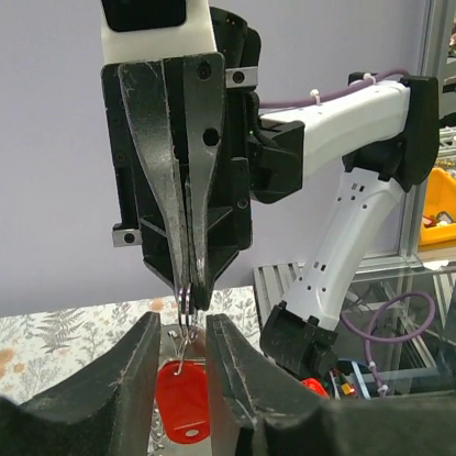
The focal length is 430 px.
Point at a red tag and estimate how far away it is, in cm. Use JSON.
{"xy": [181, 395], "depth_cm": 15.8}
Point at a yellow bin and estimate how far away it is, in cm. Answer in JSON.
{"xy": [447, 197], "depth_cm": 88.5}
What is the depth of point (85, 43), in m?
0.643
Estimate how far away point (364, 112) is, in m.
0.414
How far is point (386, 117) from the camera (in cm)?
43.5
